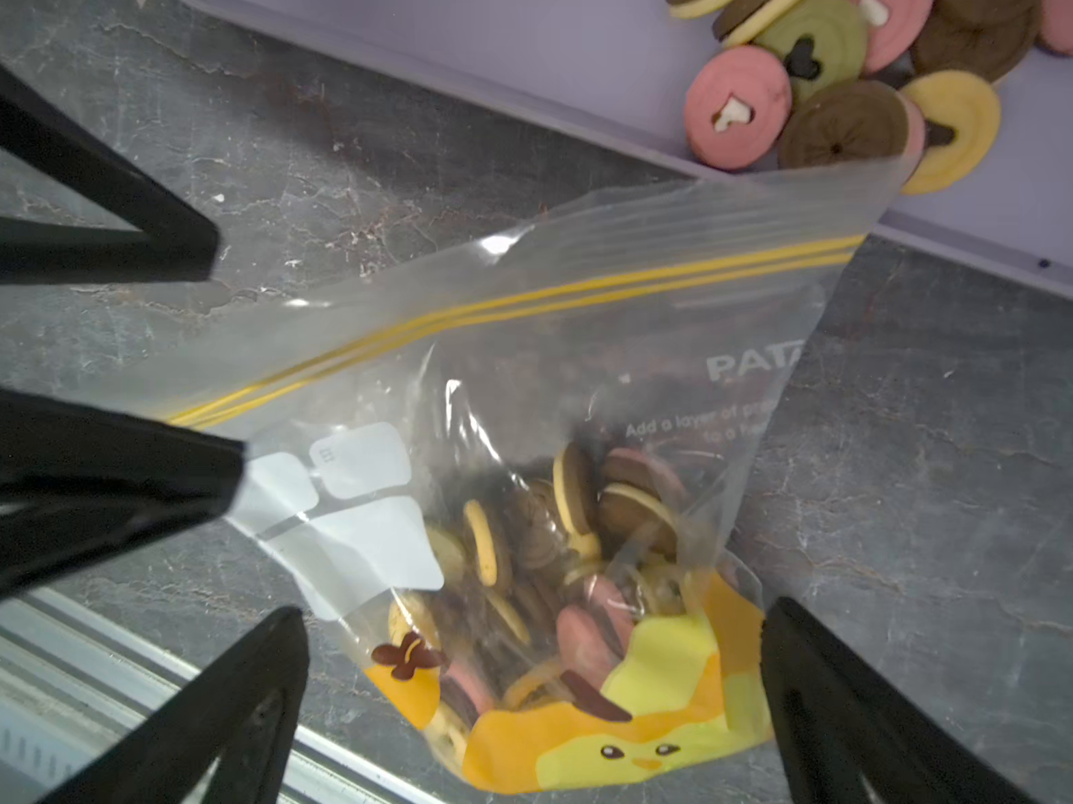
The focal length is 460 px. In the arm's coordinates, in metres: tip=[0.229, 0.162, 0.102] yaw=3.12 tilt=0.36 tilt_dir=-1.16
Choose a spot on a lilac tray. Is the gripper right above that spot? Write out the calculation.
Lilac tray: pixel (1068, 216)
Spot straight below the gripper: (566, 478)
Gap right in the picture ≈ 0.159 m
Gap up in the picture ≈ 0.092 m
Picture right, in the arm's axes = (cos(yaw), sin(yaw)) = (cos(3.12), sin(3.12)) = (-1.000, 0.022)
Picture up, in the arm's axes = (-sin(yaw), cos(yaw)) = (-0.022, -1.000)
Move = gap right × picture right + gap up × picture up = 0.159 × (-1.000, 0.022) + 0.092 × (-0.022, -1.000) = (-0.161, -0.089) m
Target = tip + move = (0.229, 0.162) + (-0.161, -0.089) = (0.068, 0.073) m
Distance to move = √((-0.161)² + (-0.089)²) = 0.184 m
Lined up (within 0.02 m)? 0.184 ≥ 0.02, so no
